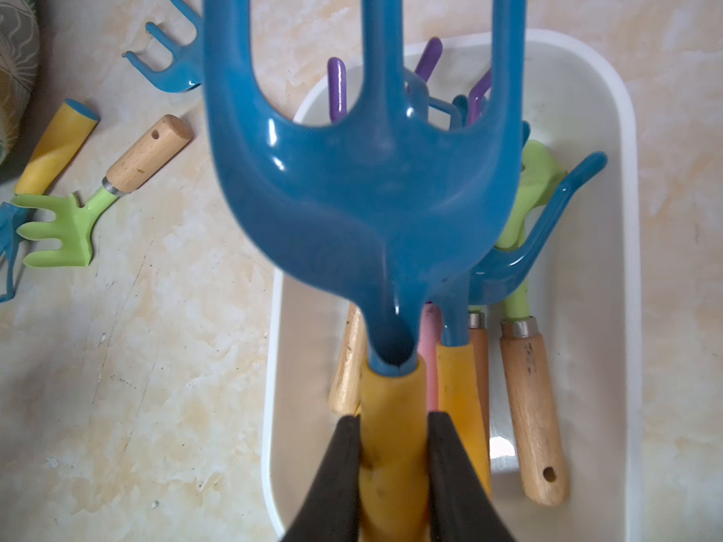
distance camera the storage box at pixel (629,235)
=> ~11.3 cm.
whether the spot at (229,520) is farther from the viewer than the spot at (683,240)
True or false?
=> True.
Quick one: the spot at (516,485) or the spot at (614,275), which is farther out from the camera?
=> The spot at (516,485).
